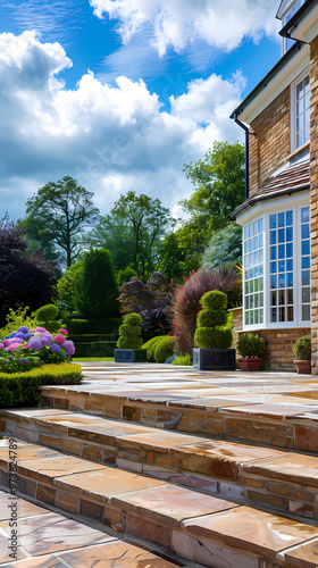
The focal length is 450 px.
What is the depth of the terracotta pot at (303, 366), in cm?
745.7
